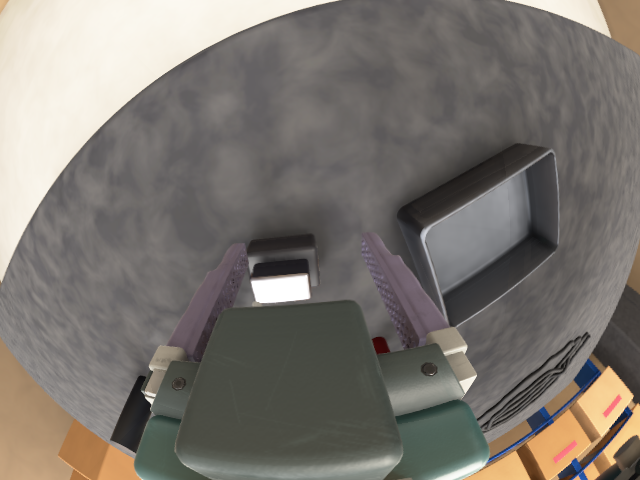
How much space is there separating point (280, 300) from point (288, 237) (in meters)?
0.059

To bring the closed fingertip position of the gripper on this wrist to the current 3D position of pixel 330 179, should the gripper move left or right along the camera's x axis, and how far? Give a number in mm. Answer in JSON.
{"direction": "right", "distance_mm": 20}

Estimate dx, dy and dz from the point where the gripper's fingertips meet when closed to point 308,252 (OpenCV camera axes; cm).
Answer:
(0.2, 0.4, 2.1)

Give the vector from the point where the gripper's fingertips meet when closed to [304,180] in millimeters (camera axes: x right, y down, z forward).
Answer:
(-2, -56, 30)

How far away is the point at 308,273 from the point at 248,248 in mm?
59

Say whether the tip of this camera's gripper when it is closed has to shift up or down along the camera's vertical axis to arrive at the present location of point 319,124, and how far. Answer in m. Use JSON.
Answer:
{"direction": "up", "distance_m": 0.100}

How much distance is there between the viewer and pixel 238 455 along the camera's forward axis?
0.067ft

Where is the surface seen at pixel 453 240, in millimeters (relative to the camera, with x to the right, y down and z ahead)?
(141, 1, 229)

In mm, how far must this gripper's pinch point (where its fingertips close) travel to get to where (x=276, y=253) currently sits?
30

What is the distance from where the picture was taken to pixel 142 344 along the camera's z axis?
0.862 ft

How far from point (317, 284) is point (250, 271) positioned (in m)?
0.057

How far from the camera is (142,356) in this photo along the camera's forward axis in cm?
27.3

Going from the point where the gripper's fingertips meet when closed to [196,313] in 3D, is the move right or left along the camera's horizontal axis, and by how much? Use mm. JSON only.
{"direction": "left", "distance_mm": 43}

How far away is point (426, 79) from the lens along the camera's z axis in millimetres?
168

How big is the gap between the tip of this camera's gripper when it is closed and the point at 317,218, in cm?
5.2

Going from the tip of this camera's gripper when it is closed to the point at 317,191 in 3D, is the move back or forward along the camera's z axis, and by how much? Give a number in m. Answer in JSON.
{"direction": "forward", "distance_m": 0.035}

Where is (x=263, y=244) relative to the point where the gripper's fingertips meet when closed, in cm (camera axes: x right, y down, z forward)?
(-3.6, -0.2, 3.1)

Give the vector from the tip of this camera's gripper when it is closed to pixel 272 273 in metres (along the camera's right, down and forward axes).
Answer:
(-0.023, 0.018, 0.002)

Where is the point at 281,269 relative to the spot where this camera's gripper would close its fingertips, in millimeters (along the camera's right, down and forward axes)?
(-17, 16, 7)

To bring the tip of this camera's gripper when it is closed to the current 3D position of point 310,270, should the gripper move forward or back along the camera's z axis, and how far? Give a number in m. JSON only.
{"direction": "forward", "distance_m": 0.028}
